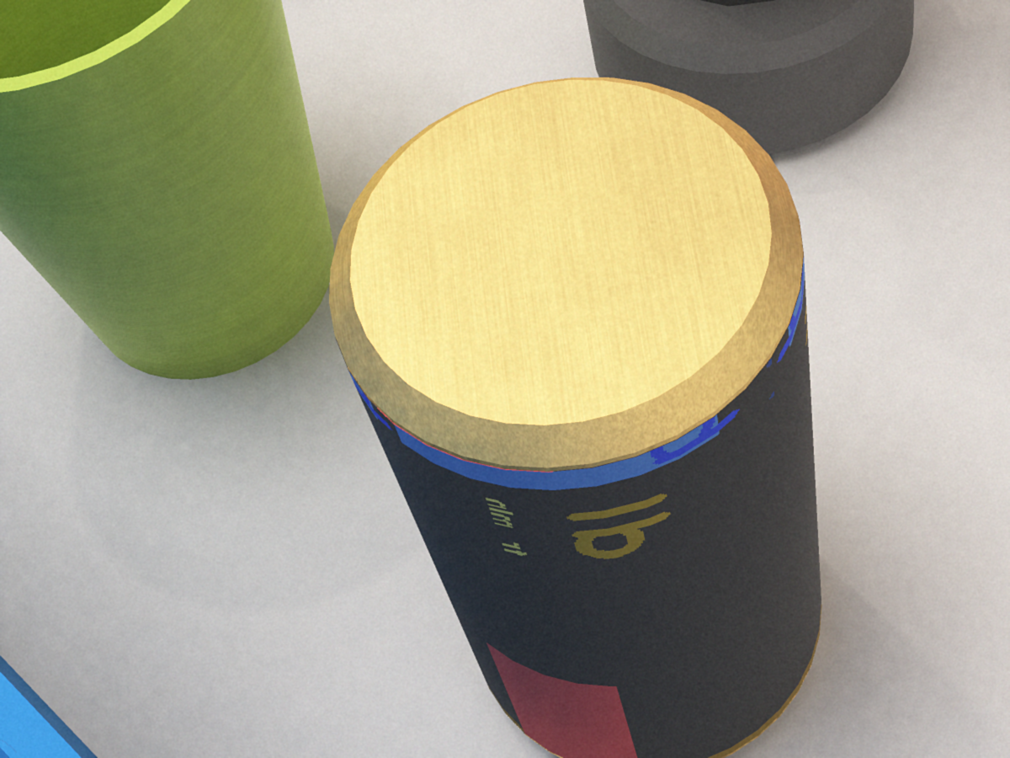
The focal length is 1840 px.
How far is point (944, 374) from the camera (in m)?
0.37
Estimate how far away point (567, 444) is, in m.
0.24
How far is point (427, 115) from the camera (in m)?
0.43
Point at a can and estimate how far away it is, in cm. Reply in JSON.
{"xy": [598, 407], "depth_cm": 23.5}
